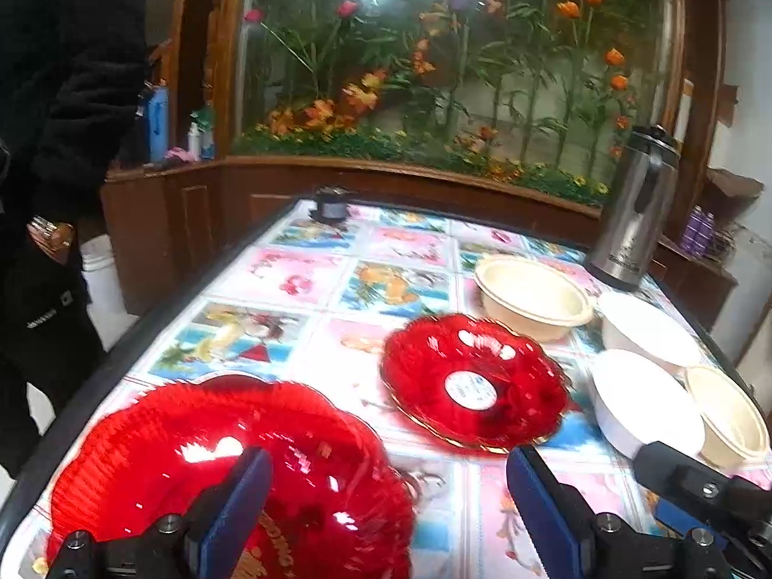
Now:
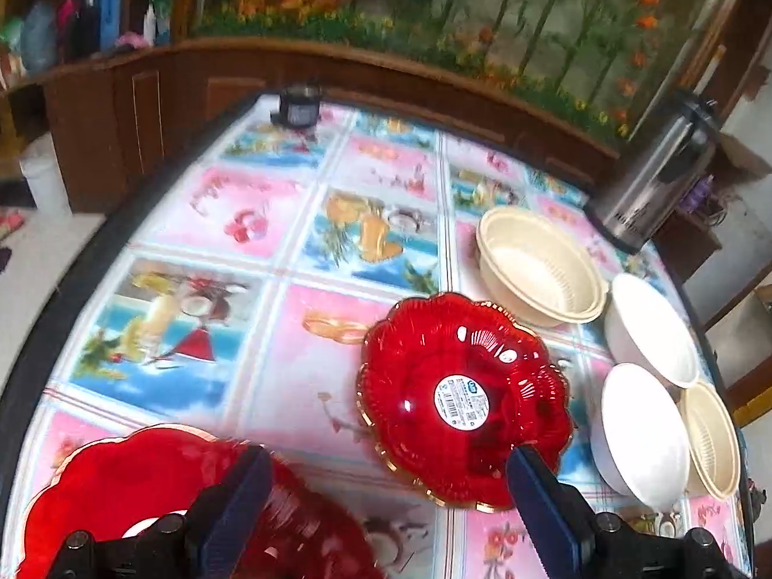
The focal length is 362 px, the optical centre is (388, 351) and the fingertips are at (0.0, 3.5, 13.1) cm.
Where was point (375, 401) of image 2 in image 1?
[395, 385]
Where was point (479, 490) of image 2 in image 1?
[491, 449]
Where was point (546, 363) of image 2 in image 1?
[543, 357]
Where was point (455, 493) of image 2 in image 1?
[470, 449]
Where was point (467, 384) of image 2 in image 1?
[475, 379]
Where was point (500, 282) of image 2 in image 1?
[496, 303]
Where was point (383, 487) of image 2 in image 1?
[404, 446]
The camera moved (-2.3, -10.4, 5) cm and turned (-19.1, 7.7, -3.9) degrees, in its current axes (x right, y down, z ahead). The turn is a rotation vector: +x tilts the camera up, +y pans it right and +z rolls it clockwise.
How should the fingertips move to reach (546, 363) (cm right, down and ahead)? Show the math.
Match in image 1: (543, 357)
Lens distortion: small
With the camera's turn undone = (543, 357) rotated by (19.1, -7.7, 3.9) degrees = (497, 244)
Disparity in y = 244 - 363 = -119 px
Pixels from centre = 244 - 351 = -107 px
Depth = (focal length × move down - pixels from centre × move ahead) / disparity = (362 × (-10.4) - (-107) × 5) / (-119) = (-3764.8 - (-535)) / (-119) = -3229.8 / (-119) = 27.1 cm
Right of the camera ≈ 12.7 cm
Down from the camera ≈ 1.0 cm
Offset = (right, down, depth) - fingertips = (12.7, 1.0, 27.1) - (0.0, 3.5, 13.1) = (12.7, -2.5, 14.0) cm
Would the fingertips close on that exact spot? no
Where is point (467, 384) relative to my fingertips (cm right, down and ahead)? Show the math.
Match in image 1: (475, 379)
Lens distortion: small
With the camera's turn undone = (475, 379) rotated by (19.1, -7.7, 3.9) degrees = (428, 261)
Disparity in y = 261 - 384 = -123 px
Pixels from centre = 261 - 351 = -90 px
Depth = (focal length × move down - pixels from centre × move ahead) / disparity = (362 × (-10.4) - (-90) × 5) / (-123) = (-3764.8 - (-450)) / (-123) = -3314.8 / (-123) = 26.9 cm
Right of the camera = (x - centre x) × depth / focal length = (467 - 388) × 26.9 / 362 = 5.9 cm
Down from the camera = (y - centre y) × depth / focal length = (384 - 351) × 26.9 / 362 = 2.5 cm
Offset = (right, down, depth) - fingertips = (5.9, 2.5, 26.9) - (0.0, 3.5, 13.1) = (5.9, -1.0, 13.8) cm
Would the fingertips close on that exact spot? no
